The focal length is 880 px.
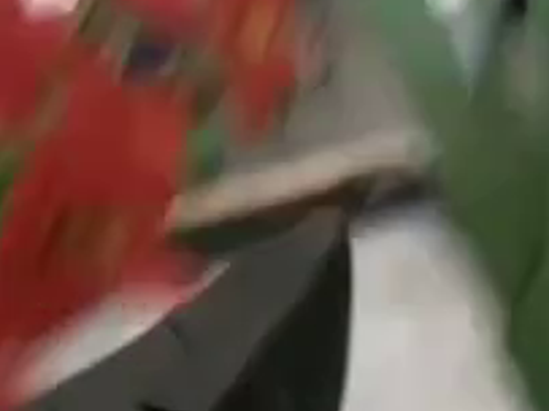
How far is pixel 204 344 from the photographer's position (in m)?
0.073

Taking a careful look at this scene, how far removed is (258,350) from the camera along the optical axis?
7.1cm

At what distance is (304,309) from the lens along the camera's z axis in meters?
0.080

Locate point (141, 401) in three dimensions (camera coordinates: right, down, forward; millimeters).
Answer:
(-9, 13, 65)

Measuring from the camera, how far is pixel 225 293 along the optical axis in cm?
8.2

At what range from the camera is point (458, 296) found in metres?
0.555

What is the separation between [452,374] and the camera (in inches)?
18.96

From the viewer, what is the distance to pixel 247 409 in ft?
0.221

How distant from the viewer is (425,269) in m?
0.600

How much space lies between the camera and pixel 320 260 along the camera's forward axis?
3.48 inches
